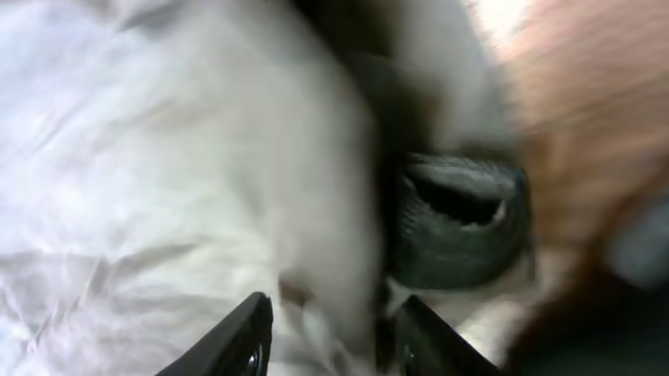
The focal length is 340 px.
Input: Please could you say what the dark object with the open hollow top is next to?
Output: The pale fabric
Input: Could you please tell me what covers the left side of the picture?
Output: Wrinkled white fabric
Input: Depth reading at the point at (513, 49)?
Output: roughly 8.9 cm
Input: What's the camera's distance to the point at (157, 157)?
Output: roughly 15.7 cm
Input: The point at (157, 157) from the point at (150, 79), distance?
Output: roughly 3.4 cm
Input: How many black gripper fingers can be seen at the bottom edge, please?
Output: There are two black gripper fingers.
